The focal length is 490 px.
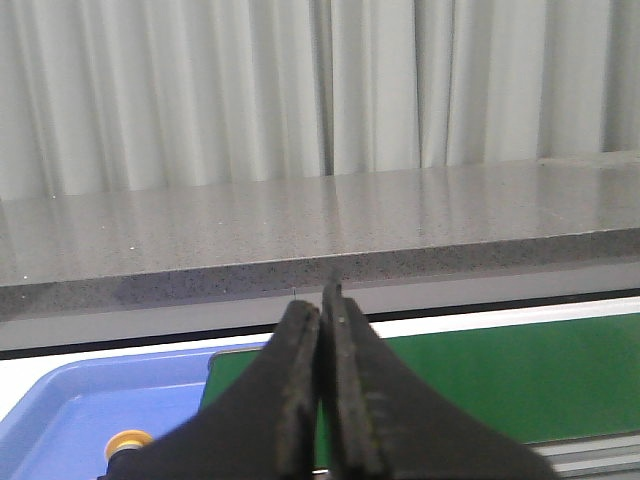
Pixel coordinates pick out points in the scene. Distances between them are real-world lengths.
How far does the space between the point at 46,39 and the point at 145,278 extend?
78.1 centimetres

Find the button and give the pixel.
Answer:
[129,443]

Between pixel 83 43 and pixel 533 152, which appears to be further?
pixel 533 152

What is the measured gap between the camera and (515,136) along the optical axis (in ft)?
4.064

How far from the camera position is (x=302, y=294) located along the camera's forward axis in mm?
621

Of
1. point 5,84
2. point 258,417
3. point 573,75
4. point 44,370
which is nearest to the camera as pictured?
point 258,417

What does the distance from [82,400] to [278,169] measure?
2.654 feet

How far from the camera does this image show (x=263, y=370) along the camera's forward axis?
8.5 cm

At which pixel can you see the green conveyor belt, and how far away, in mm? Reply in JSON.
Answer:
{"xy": [481, 380], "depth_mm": 372}

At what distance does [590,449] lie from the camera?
1.013ft

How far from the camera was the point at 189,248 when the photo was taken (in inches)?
26.84

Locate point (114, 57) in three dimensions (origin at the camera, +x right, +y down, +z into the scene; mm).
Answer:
(-464, -360, 1112)

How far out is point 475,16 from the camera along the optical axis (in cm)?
115.9

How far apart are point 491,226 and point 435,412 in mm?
645

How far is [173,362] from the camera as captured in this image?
51.8 cm

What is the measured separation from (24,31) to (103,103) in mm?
219

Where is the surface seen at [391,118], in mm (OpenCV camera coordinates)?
(173, -243, 1202)

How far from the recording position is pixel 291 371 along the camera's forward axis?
84 mm

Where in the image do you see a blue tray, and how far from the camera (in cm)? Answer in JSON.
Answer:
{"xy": [71, 399], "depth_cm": 50.5}

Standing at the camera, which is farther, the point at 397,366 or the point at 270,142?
the point at 270,142
